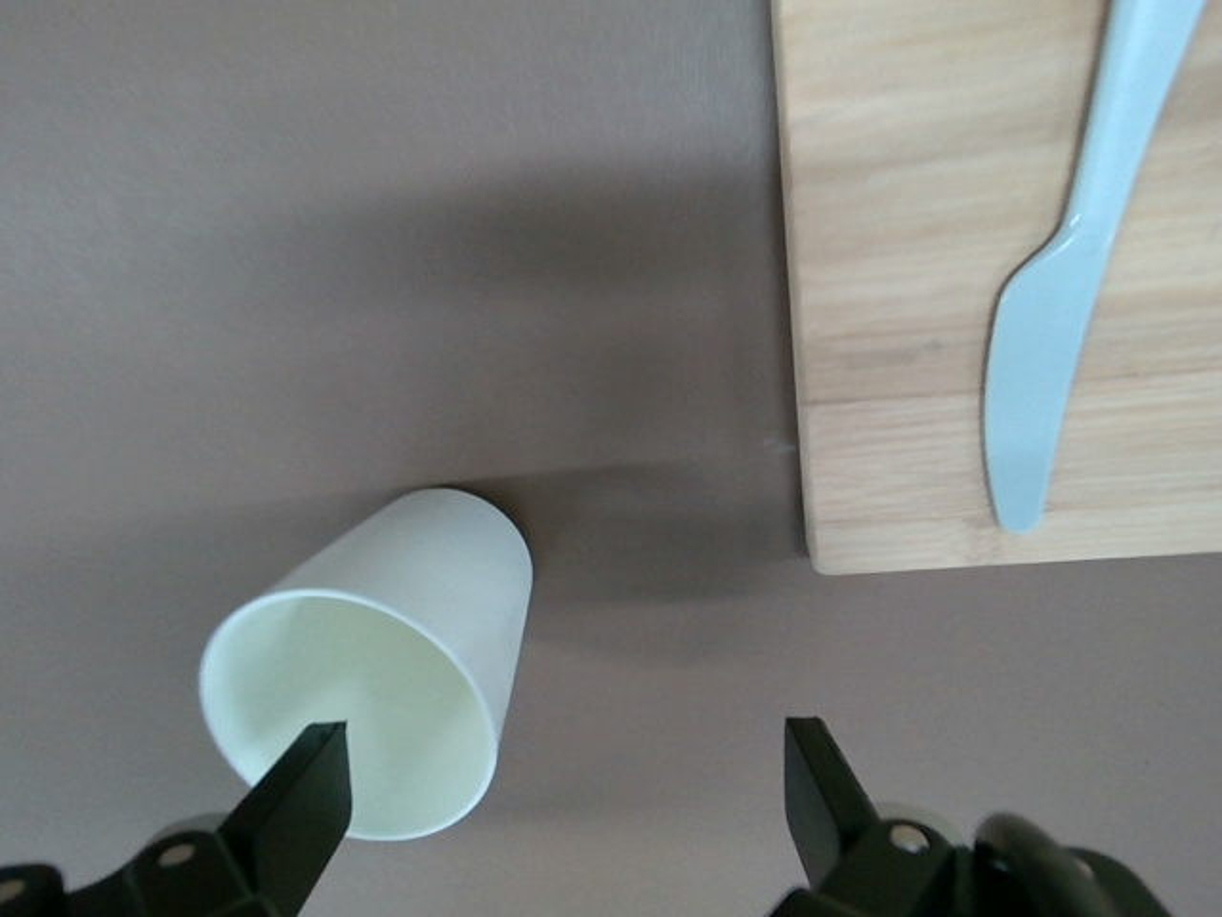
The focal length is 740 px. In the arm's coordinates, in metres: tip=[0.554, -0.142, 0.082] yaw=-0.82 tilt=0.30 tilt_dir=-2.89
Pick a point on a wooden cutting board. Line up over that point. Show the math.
Wooden cutting board: at (930, 113)
Where the gripper would land: (617, 547)
Error right in the picture ≈ 0.078 m
Error up in the picture ≈ 0.127 m
Picture right, in the arm's axes = (cos(yaw), sin(yaw)) = (cos(-0.82), sin(-0.82)) = (0.682, -0.731)
Picture up, in the arm's axes = (-sin(yaw), cos(yaw)) = (0.731, 0.682)
Move = error right × picture right + error up × picture up = 0.078 × (0.682, -0.731) + 0.127 × (0.731, 0.682) = (0.146, 0.030) m
Target = tip + move = (0.554, -0.142) + (0.146, 0.030) = (0.700, -0.112) m
Distance to move = √(0.146² + 0.030²) = 0.149 m
Lined up before moving (within 0.02 m)? 0.149 ≥ 0.02, so no
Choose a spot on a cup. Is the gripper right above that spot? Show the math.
Cup: at (388, 635)
Where the gripper would land: (617, 547)
Error right in the picture ≈ -0.067 m
Error up in the picture ≈ -0.018 m
Picture right, in the arm's axes = (cos(yaw), sin(yaw)) = (cos(-0.82), sin(-0.82)) = (0.682, -0.731)
Picture up, in the arm's axes = (-sin(yaw), cos(yaw)) = (0.731, 0.682)
Move = error right × picture right + error up × picture up = -0.067 × (0.682, -0.731) + (-0.018) × (0.731, 0.682) = (-0.059, 0.037) m
Target = tip + move = (0.554, -0.142) + (-0.059, 0.037) = (0.495, -0.105) m
Distance to move = √((-0.059)² + 0.037²) = 0.070 m
Lined up (within 0.02 m)? 0.070 ≥ 0.02, so no
